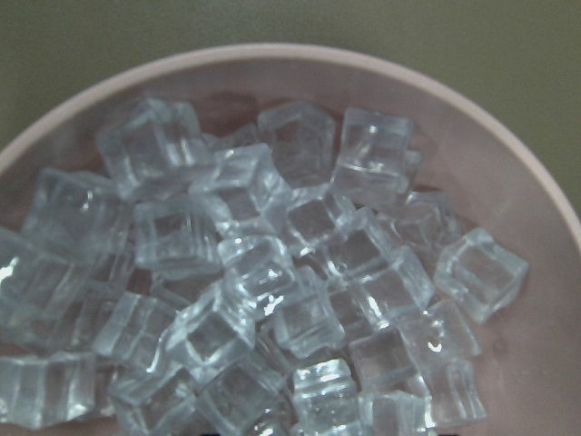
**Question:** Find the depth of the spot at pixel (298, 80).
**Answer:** 117 millimeters

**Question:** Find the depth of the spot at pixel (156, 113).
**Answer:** 112 millimeters

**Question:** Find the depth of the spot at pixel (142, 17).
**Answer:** 188 millimeters

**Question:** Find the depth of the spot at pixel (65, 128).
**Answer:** 102 millimeters

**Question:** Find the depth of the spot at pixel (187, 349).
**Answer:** 146 millimeters

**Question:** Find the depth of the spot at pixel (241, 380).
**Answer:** 151 millimeters

